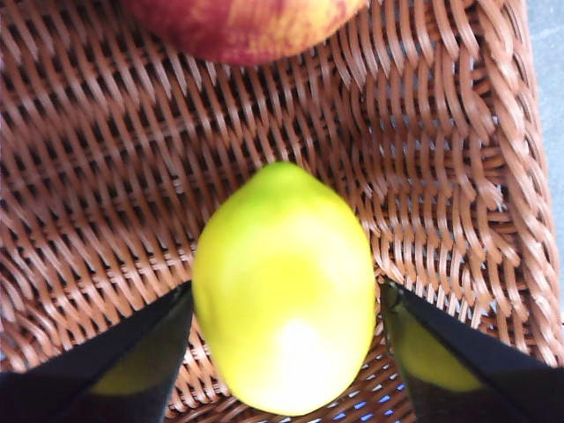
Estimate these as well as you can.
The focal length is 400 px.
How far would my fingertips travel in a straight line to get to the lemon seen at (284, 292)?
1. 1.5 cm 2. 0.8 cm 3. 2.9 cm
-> 3
